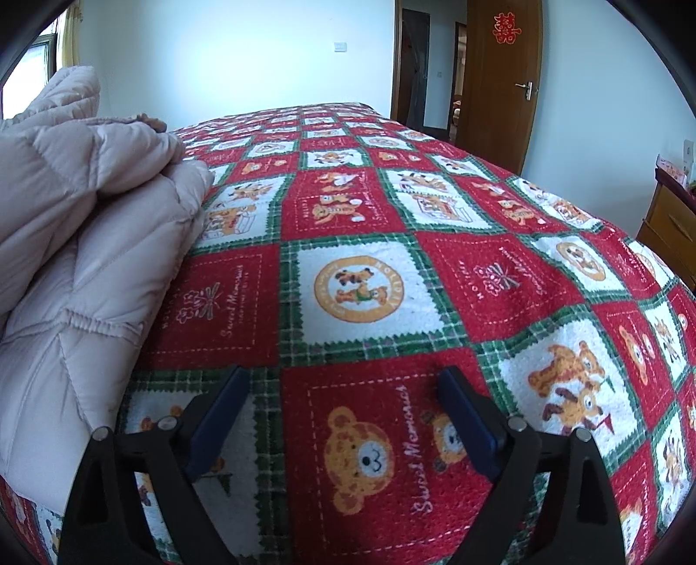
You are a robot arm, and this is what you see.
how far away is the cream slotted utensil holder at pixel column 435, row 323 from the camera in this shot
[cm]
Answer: not in frame
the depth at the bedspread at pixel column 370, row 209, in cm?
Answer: 22 centimeters
